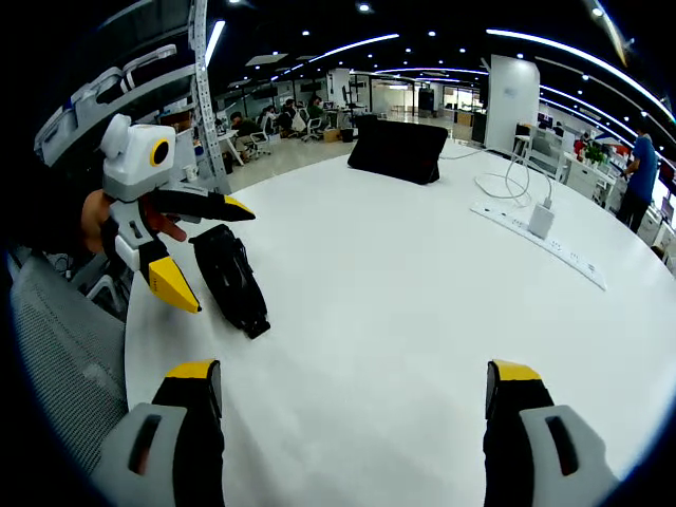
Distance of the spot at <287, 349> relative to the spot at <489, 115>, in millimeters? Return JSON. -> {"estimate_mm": 6098}
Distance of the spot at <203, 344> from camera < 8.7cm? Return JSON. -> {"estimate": false}
